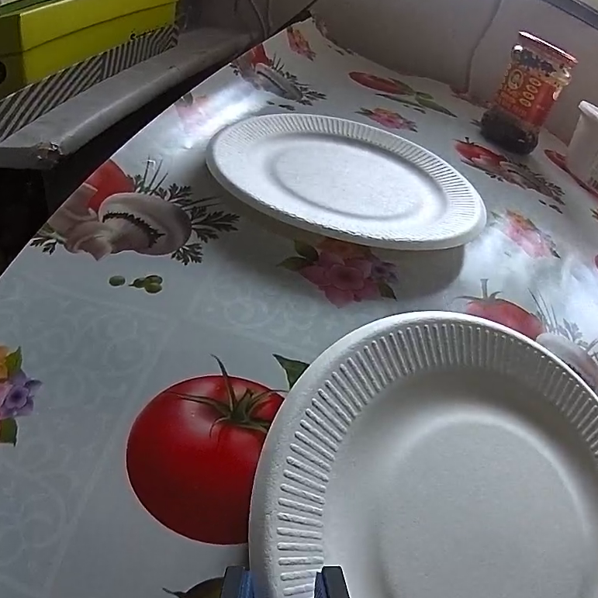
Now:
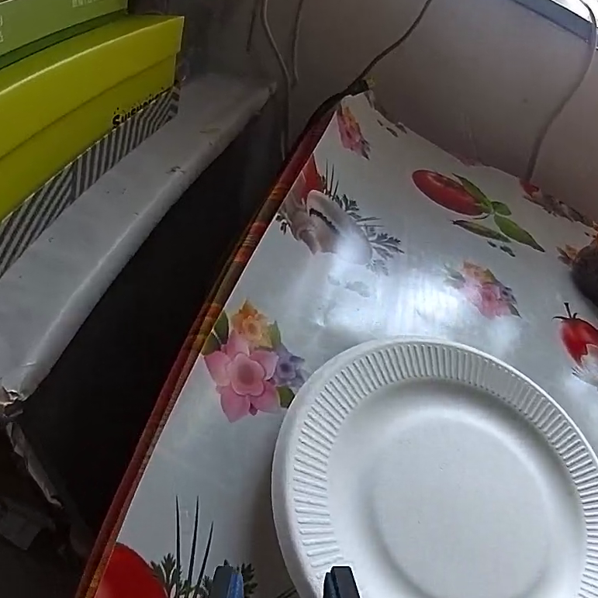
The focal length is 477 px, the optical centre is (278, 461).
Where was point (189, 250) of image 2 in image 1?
hidden
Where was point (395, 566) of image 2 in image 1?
[286, 189]
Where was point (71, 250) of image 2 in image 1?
[99, 98]
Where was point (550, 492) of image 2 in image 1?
[421, 189]
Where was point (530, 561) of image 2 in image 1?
[400, 210]
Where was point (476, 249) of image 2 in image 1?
[391, 105]
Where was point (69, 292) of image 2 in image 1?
[96, 112]
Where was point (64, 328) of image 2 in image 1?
[92, 126]
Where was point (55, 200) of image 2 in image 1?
[90, 73]
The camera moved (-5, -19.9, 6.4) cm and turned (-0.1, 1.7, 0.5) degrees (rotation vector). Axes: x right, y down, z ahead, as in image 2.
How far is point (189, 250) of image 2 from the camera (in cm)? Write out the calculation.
Match in image 1: hidden, so can't triangulate
Depth by eye ≈ 38.3 cm
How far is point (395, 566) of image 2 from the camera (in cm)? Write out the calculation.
Match in image 1: (286, 189)
Lens distortion: too large to triangulate
Depth by eye ≈ 18.0 cm
